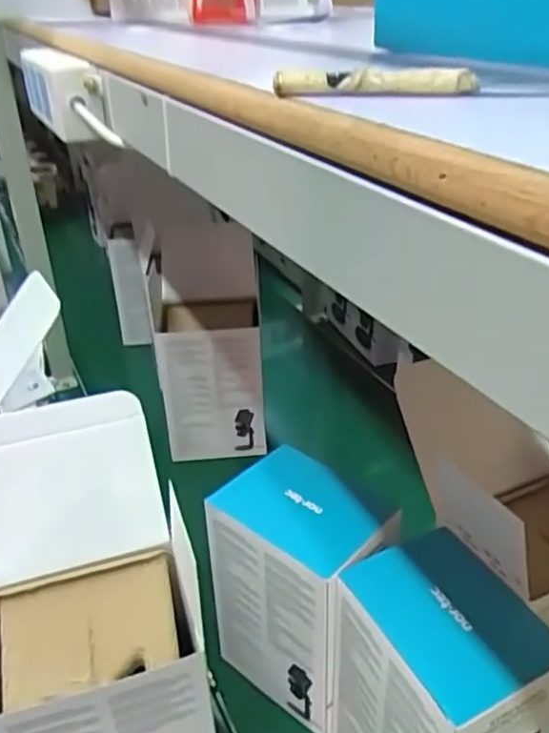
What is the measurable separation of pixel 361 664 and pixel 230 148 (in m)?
0.428

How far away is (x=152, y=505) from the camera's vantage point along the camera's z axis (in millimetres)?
610

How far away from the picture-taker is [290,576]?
55.9 centimetres

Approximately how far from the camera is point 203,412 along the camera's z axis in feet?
3.274

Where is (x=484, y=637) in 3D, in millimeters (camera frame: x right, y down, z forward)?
(157, 202, 479)

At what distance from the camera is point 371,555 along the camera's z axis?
0.548m

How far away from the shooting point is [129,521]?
24.25 inches

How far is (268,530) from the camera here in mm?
573

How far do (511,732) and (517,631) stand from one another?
0.224 ft

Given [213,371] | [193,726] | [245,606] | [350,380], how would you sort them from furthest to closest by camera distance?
1. [350,380]
2. [213,371]
3. [245,606]
4. [193,726]

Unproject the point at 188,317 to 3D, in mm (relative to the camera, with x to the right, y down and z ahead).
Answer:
(-131, -74, 994)

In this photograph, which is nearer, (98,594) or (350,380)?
(98,594)

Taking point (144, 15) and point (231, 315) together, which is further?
point (231, 315)

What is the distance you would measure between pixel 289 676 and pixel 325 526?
0.166 m

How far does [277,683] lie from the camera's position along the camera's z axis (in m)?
0.661

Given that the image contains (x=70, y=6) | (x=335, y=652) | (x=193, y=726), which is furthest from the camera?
(x=70, y=6)

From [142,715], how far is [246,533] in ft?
0.546

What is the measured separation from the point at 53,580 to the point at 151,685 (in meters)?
0.126

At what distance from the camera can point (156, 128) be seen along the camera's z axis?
1.177 ft

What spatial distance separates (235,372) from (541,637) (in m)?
0.588

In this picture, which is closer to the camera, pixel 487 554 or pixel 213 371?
pixel 487 554

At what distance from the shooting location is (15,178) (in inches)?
42.30

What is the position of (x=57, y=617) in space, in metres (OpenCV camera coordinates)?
(-0.170, 0.197, 0.516)
